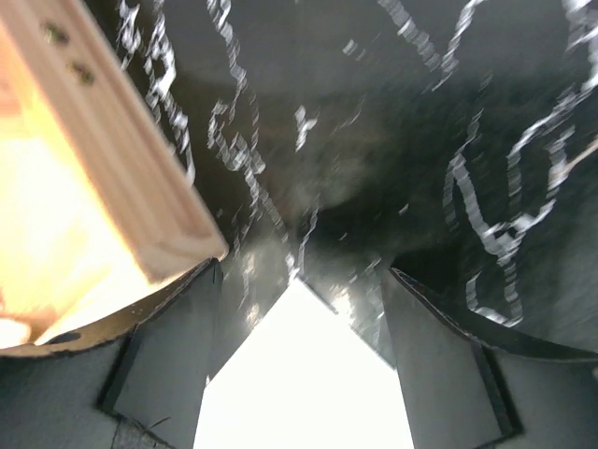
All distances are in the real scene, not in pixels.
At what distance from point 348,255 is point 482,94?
0.079 meters

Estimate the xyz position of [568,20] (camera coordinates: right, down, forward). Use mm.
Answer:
(80, -63, 110)

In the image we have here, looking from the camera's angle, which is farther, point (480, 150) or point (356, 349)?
point (356, 349)

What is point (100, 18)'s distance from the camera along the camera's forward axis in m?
0.196

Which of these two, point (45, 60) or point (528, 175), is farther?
point (45, 60)

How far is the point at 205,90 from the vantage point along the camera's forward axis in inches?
6.88

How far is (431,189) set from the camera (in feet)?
0.452

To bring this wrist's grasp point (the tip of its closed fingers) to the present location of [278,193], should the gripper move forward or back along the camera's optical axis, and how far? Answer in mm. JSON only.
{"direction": "forward", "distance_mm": 19}

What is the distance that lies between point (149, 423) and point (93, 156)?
115mm

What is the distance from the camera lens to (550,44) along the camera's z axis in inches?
4.43

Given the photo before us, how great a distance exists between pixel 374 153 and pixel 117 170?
110 millimetres

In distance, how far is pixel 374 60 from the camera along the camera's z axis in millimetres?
137

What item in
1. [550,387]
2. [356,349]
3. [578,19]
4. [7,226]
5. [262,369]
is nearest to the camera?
[550,387]

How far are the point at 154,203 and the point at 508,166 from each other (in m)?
0.144

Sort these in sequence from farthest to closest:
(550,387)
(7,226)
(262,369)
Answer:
1. (7,226)
2. (262,369)
3. (550,387)

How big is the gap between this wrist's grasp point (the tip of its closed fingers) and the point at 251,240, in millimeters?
41

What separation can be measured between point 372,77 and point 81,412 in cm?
13.4

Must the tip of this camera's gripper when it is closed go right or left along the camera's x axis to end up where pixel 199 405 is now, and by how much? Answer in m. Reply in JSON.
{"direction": "left", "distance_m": 0.033}

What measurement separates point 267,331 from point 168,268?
0.063 m

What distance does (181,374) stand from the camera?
0.104m

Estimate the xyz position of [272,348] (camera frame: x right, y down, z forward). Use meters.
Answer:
(-0.016, 0.062, 0.188)

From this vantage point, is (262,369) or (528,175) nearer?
(528,175)

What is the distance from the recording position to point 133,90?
19.0cm

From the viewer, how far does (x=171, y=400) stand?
97 mm

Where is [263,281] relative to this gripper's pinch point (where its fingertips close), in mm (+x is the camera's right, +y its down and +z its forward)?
(-18, 7, 33)

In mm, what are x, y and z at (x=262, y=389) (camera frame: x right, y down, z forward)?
(-22, 87, 197)

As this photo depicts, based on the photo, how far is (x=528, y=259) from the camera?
0.128m
